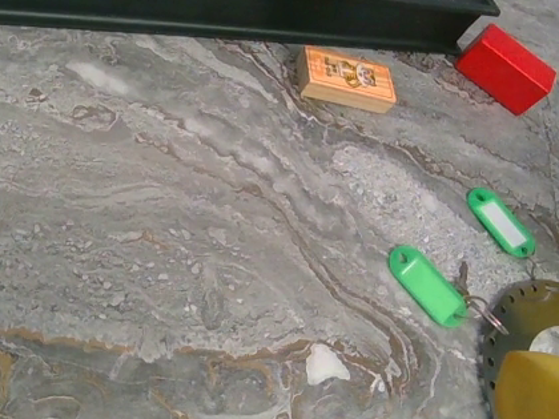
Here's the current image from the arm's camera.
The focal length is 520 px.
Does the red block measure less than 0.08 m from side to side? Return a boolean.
True

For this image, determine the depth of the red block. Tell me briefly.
Roughly 0.365 m from the viewpoint.

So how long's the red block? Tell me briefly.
Roughly 0.061 m.

